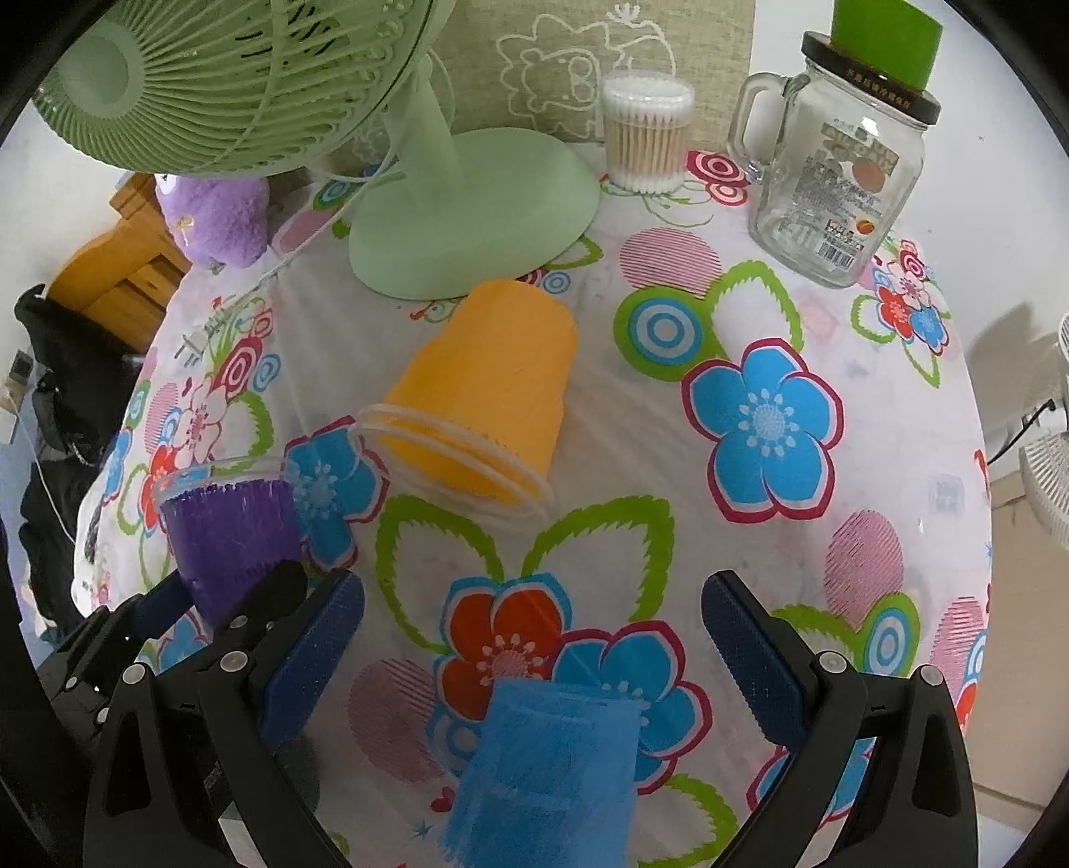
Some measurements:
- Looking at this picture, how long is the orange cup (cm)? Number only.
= 9.2
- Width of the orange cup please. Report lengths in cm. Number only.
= 5.8
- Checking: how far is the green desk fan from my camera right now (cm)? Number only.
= 21.1
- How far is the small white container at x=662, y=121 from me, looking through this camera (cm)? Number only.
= 16.9
